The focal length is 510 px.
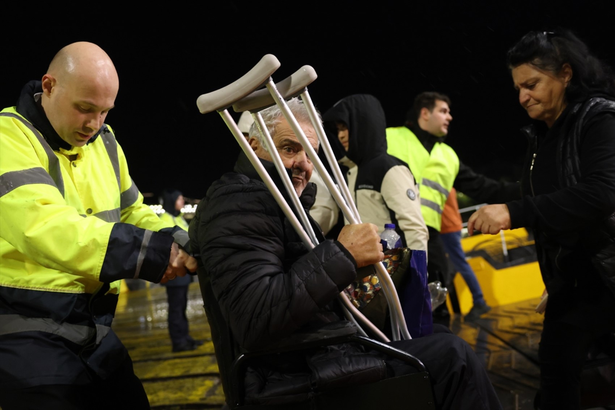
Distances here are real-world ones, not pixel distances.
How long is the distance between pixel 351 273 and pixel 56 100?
1243 millimetres

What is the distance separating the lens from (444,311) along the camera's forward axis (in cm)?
511

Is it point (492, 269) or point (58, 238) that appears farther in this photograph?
point (492, 269)

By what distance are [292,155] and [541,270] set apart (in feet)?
4.57

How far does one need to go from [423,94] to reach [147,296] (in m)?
12.4

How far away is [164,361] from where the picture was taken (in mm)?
5355

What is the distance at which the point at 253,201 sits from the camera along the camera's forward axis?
1.69m

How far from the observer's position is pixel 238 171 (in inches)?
72.9

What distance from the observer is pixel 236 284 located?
1565 mm

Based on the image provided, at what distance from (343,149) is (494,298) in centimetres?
311

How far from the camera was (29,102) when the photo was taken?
1896 mm

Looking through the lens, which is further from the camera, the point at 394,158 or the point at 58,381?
the point at 394,158

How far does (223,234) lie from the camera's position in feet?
5.28

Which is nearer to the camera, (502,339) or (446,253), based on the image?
(502,339)

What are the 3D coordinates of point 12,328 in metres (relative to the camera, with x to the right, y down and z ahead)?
(-1.03, 0.43, 1.79)

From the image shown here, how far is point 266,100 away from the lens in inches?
64.6

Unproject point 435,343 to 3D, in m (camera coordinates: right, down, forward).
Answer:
(0.43, 0.46, 1.71)

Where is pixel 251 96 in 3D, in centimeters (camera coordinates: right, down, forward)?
(-18, -35, 163)

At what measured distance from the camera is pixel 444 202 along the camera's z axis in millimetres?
4754

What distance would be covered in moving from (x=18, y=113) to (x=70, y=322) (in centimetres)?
80

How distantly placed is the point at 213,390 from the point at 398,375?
2729 millimetres

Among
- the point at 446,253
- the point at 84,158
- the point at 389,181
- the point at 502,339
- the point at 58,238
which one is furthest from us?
the point at 446,253

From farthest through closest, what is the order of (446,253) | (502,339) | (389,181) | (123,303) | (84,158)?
1. (123,303)
2. (446,253)
3. (502,339)
4. (389,181)
5. (84,158)
